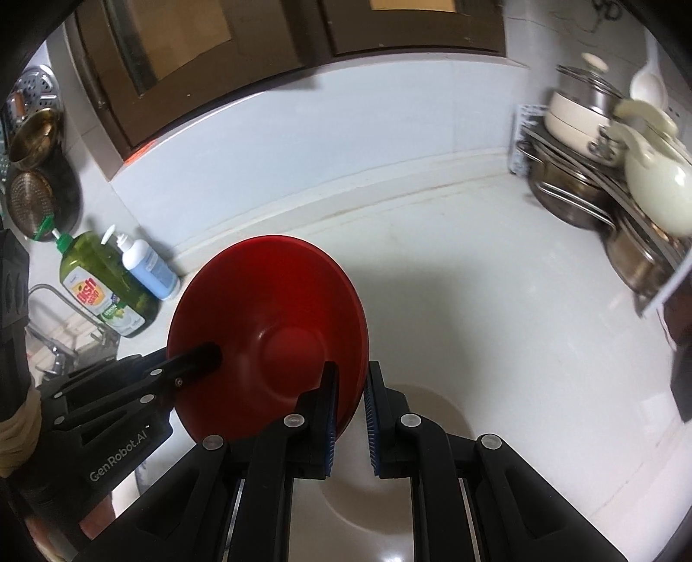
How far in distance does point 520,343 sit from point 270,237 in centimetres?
28.7

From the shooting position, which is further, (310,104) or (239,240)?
(239,240)

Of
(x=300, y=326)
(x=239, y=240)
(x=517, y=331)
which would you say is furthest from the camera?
(x=239, y=240)

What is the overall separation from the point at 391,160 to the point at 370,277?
0.212m

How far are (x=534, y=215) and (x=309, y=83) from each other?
417mm

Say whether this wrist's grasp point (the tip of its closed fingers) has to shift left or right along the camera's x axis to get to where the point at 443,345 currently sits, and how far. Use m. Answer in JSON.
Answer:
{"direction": "right", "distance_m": 0.105}

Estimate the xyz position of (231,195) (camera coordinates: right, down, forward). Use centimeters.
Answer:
(-19.1, -16.5, 37.9)

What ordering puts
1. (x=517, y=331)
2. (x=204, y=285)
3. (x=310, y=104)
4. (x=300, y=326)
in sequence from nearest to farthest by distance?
(x=204, y=285) → (x=300, y=326) → (x=517, y=331) → (x=310, y=104)

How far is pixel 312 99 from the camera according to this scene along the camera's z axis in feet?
0.960

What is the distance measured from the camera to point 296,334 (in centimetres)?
16.3

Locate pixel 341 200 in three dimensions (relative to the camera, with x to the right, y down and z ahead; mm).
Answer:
(-14, -163, 428)

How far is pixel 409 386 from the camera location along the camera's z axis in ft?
0.875

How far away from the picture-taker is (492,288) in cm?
31.1

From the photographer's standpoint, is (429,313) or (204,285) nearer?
(204,285)

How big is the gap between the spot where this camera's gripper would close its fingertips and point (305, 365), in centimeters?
4.0

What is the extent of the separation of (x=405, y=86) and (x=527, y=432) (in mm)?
474

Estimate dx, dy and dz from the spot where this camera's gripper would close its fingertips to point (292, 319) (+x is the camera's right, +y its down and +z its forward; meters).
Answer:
(-0.037, -0.023, 0.033)

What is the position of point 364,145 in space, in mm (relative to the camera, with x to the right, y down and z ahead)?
(23, -239, 372)

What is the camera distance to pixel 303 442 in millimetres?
71

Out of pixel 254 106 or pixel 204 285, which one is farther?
pixel 254 106

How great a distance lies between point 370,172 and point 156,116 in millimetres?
372

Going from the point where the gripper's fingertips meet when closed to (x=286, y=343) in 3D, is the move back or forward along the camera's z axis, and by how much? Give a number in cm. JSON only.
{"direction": "forward", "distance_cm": 3.3}

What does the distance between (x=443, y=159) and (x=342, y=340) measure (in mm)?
423

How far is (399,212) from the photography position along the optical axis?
42.3 cm

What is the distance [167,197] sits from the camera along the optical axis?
0.338 meters

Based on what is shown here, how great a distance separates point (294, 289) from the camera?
149mm

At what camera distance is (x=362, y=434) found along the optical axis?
248 mm
